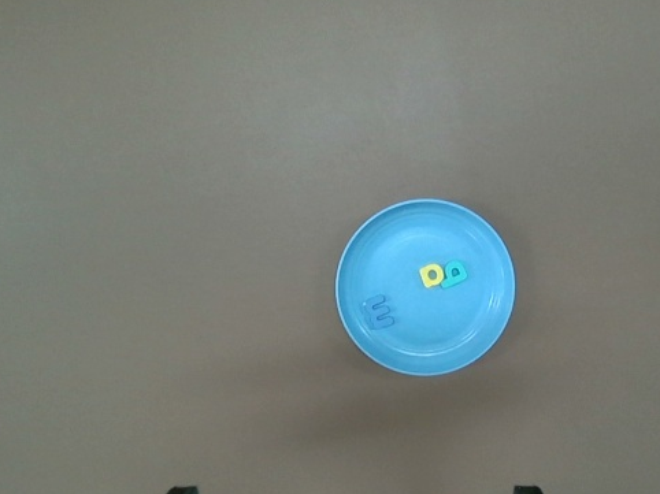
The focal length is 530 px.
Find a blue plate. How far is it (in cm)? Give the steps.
Location: (425, 277)
Endpoints: (336, 287), (514, 287)
Apparent span = 514 − 336 = 178 px
Real span ≈ 19.7 cm
Distance from the camera = focal length × real span ÷ apparent span = 530 × 19.7 ÷ 178 = 58.7 cm
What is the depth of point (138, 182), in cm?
58.7
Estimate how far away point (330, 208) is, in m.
0.595
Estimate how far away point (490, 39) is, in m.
0.565
